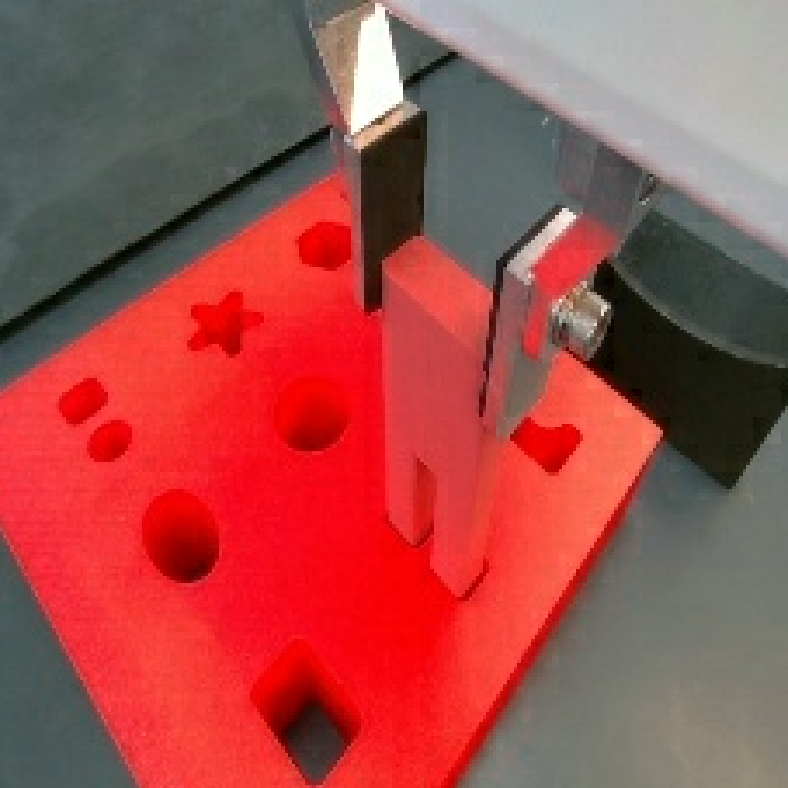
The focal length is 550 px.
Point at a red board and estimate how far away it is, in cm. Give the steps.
Position in the image: (189, 491)
Edge pixels: (42, 369), (497, 705)
Size in the image = sqrt((497 - 42)^2 + (705 - 369)^2) = 566 px
Actual size ≈ 23.1 cm
Depth = focal length * actual size / size in the image = 550 * 23.1 / 566 = 22.4 cm
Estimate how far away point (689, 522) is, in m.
0.292
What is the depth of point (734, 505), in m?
0.299
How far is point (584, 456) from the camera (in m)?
0.245
